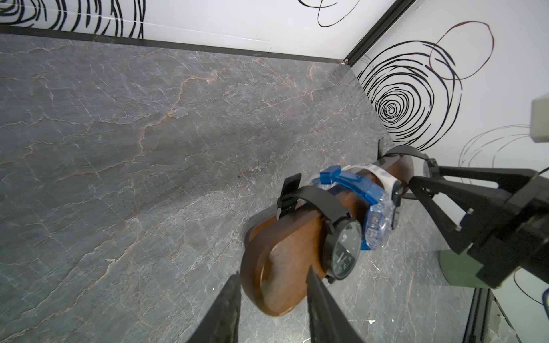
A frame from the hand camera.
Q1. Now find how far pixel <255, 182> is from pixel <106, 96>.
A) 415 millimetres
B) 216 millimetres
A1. B

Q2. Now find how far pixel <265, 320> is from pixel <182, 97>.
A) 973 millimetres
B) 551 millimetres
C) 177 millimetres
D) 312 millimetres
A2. D

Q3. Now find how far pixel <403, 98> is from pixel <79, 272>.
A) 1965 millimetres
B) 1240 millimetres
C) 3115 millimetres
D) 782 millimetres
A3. D

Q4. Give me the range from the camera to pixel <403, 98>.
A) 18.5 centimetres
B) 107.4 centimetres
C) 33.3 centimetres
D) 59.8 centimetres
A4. D

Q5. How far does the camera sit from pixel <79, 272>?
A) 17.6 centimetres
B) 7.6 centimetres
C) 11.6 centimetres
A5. A

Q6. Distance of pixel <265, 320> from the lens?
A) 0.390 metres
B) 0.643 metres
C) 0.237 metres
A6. C

